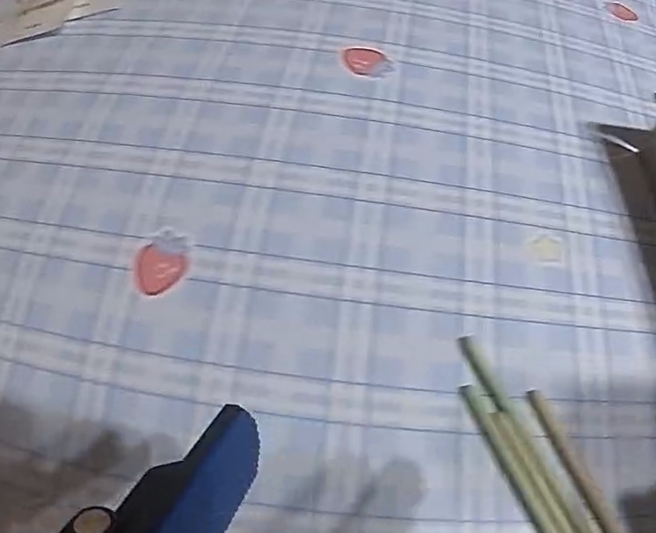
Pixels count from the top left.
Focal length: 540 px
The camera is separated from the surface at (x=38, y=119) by 10.5 in.
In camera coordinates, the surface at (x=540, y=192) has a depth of 9.9 in.
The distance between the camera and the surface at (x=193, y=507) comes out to 3.5 in.
